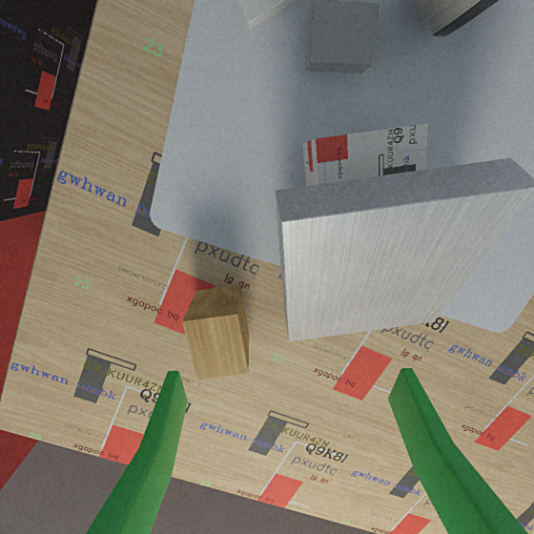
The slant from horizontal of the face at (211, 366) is 0°.
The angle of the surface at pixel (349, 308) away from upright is 57°.
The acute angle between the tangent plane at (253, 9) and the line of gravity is 90°.
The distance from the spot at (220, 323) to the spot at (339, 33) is 18.7 centimetres.
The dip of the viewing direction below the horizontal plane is 70°.
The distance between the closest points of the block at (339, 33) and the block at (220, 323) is 15.5 centimetres.
